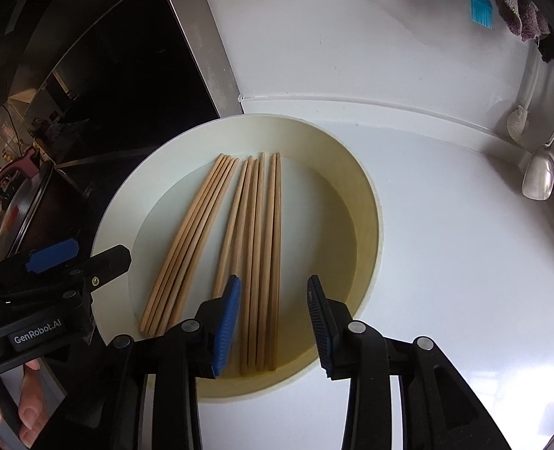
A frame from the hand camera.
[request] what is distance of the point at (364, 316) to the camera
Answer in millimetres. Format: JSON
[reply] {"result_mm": 194}
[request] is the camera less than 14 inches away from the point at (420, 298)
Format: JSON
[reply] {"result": true}
